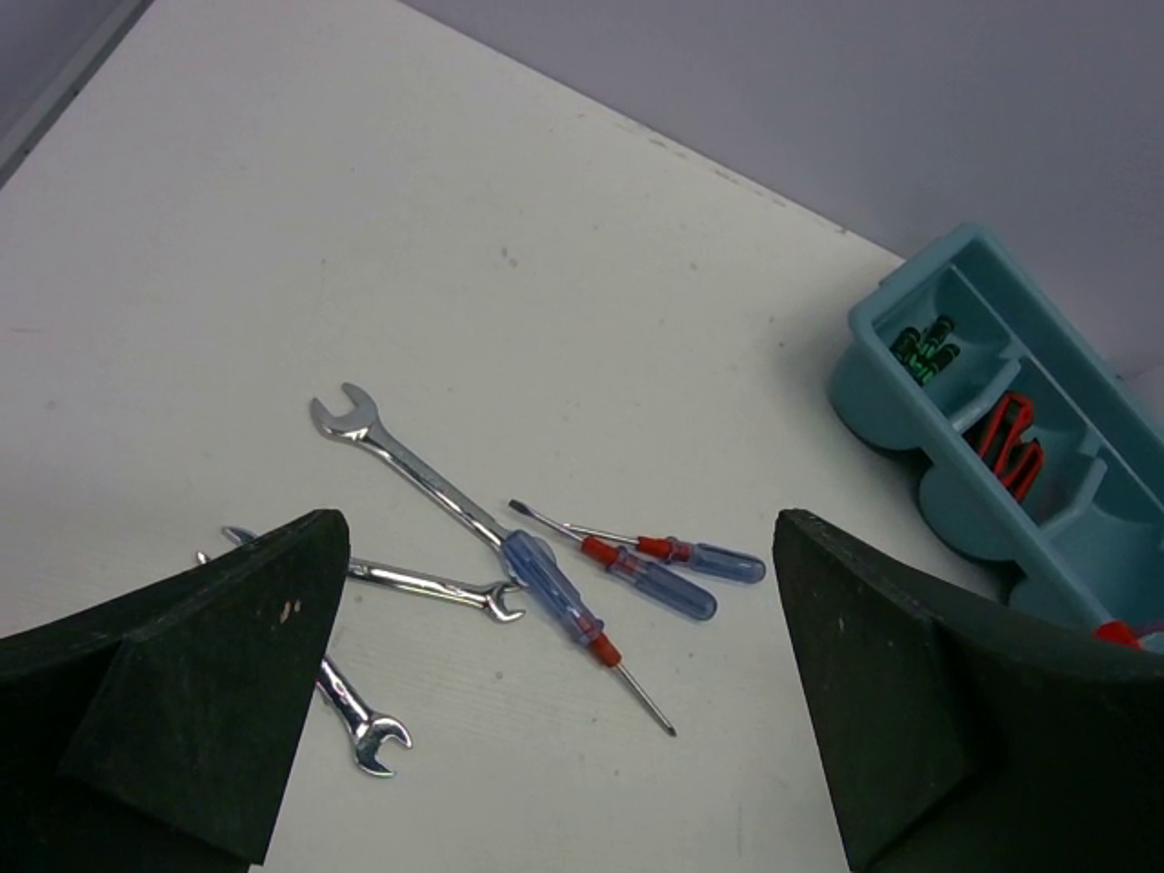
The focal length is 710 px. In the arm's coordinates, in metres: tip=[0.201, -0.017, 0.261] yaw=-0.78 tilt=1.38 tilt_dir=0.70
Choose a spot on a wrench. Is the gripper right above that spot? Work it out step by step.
Wrench: at (486, 599)
Spot straight below the gripper: (366, 699)
Offset right in the picture ≈ 0.063 m
Offset up in the picture ≈ 0.060 m
Picture right, in the arm's axes = (cos(yaw), sin(yaw)) = (cos(-0.78), sin(-0.78)) = (0.711, -0.703)
Picture up, in the arm's axes = (-sin(yaw), cos(yaw)) = (0.703, 0.711)
Move = offset right × picture right + offset up × picture up = 0.063 × (0.711, -0.703) + 0.060 × (0.703, 0.711) = (0.087, -0.002) m
New position = tip + move = (0.201, -0.017) + (0.087, -0.002) = (0.288, -0.019) m
Length of the move = √(0.087² + (-0.002)²) = 0.087 m
Lined up (within 0.02 m)? 0.087 ≥ 0.02, so no
